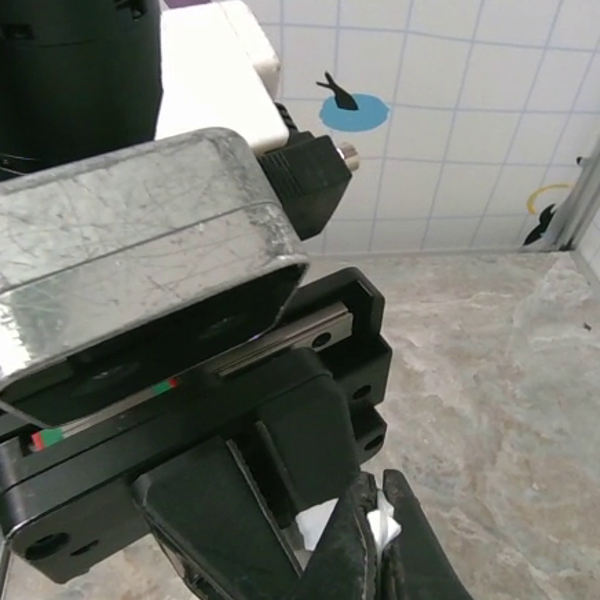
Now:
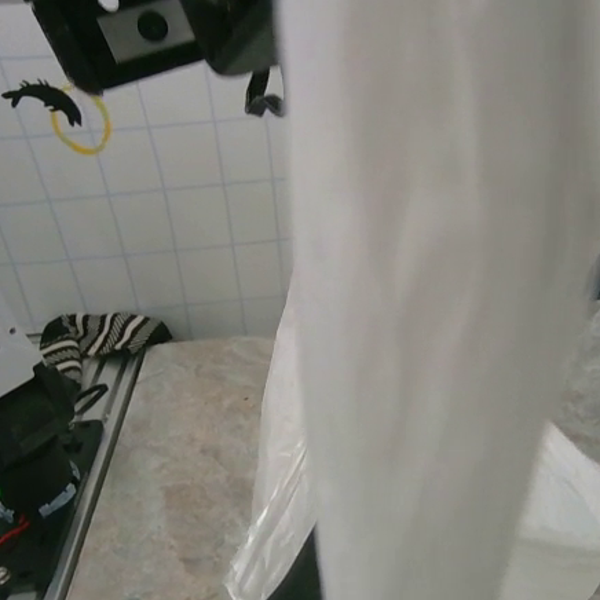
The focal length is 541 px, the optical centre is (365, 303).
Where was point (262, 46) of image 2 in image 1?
moved
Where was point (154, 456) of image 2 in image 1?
hidden
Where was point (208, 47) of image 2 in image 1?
moved
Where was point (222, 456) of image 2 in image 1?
hidden
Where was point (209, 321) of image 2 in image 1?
hidden
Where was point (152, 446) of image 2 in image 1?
hidden
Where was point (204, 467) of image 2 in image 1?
hidden
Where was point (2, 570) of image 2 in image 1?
out of view
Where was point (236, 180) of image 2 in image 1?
hidden
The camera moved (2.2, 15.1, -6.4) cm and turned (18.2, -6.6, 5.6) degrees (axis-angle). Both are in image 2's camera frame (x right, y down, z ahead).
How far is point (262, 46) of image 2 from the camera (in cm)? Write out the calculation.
In image 1: it moved, so can't triangulate
Estimated depth ≈ 8.8 cm
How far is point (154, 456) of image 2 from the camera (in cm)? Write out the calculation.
In image 1: hidden, so can't triangulate
Estimated depth ≈ 56.5 cm
